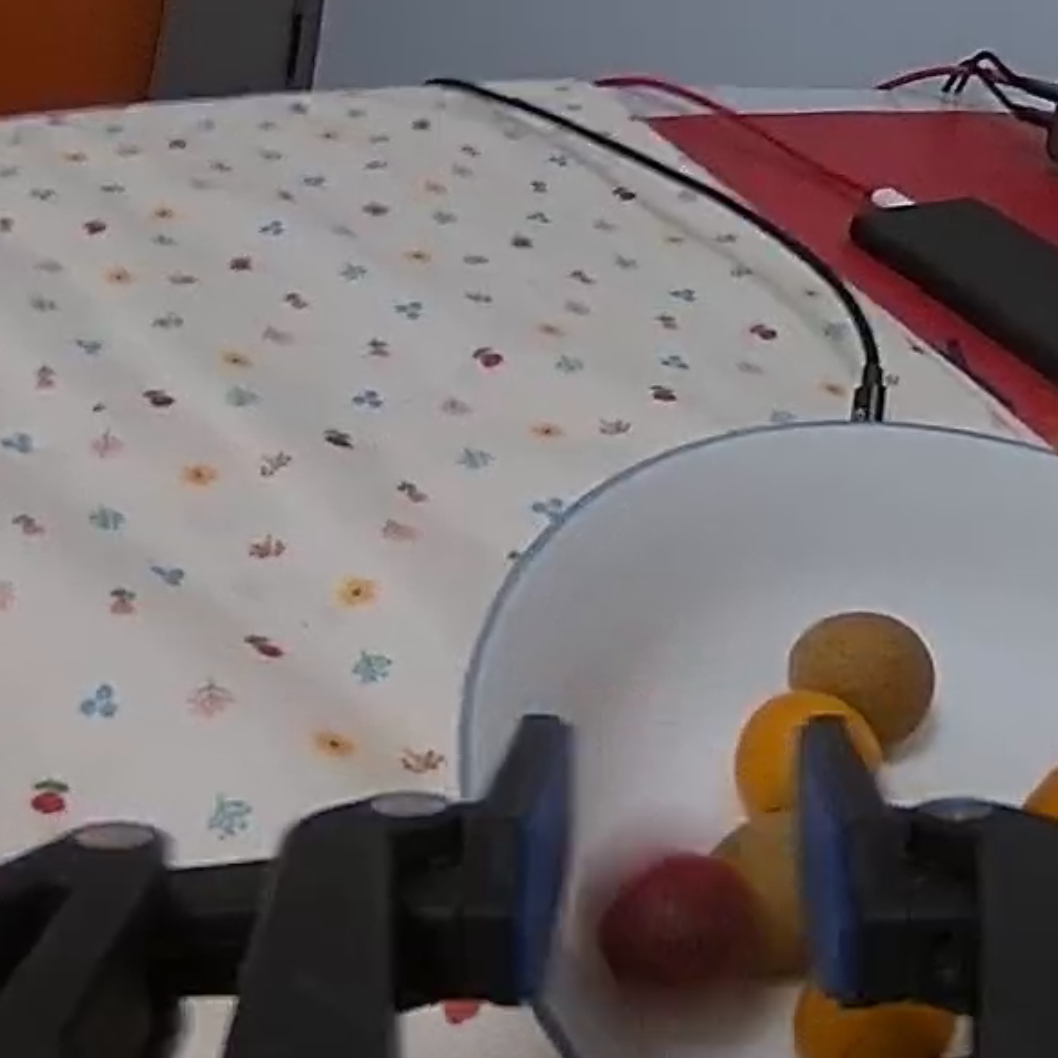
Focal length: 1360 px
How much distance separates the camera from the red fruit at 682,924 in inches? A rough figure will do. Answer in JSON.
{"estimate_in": 7}
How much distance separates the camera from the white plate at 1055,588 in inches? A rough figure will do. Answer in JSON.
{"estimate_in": 11}
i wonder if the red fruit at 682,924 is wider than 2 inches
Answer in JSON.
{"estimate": false}
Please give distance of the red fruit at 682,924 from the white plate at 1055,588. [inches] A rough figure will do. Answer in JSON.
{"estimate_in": 5}
